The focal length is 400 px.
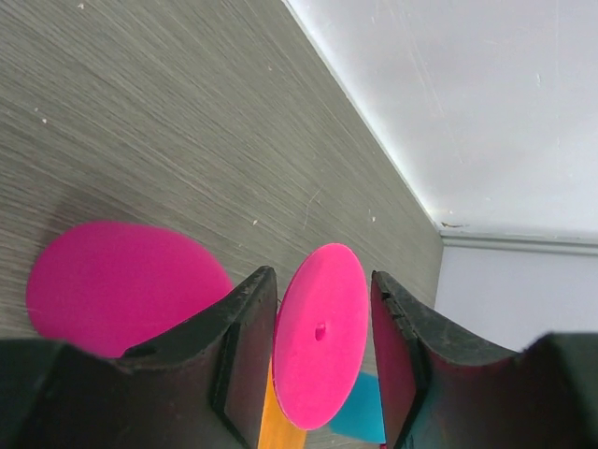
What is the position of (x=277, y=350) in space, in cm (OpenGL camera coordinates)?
(-0.7, -4.4, -14.1)

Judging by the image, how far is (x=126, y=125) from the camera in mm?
267

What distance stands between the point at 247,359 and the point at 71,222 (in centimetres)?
19.2

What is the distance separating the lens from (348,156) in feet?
1.69

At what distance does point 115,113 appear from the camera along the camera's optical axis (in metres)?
0.26

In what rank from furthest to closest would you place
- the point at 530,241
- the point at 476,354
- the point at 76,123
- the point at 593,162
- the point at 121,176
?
1. the point at 530,241
2. the point at 593,162
3. the point at 121,176
4. the point at 76,123
5. the point at 476,354

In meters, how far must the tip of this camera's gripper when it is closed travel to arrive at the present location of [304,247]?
0.29

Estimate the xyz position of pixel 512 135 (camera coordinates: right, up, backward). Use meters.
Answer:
(0.296, 0.124, -0.536)

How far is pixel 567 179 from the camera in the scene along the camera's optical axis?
0.60 meters

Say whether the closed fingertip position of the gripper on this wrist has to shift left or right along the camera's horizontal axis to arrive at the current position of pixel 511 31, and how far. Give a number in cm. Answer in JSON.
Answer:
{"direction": "right", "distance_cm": 20.2}

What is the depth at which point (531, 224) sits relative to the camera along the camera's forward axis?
782 millimetres

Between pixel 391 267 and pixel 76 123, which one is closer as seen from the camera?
pixel 76 123

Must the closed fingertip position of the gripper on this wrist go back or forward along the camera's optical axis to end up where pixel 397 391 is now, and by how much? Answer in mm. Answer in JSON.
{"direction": "back", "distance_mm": 63}

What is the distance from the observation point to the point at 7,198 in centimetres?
21.6

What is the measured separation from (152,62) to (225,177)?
0.10 m

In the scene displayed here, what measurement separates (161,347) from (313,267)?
0.09 metres

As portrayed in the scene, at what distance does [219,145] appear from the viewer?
1.095 feet

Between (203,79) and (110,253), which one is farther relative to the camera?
(203,79)

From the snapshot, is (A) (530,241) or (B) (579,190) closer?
(B) (579,190)

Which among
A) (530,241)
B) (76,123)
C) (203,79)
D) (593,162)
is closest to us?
(76,123)

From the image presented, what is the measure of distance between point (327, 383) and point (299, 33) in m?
0.36

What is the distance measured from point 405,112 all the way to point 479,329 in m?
0.54

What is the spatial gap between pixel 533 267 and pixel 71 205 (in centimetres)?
87.2

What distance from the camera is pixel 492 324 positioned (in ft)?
2.73

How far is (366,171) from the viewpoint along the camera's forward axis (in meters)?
0.56

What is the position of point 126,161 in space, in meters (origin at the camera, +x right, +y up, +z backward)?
(-0.110, 0.041, -0.268)

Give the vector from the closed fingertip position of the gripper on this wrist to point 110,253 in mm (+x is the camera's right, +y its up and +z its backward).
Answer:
(-103, 4, -61)
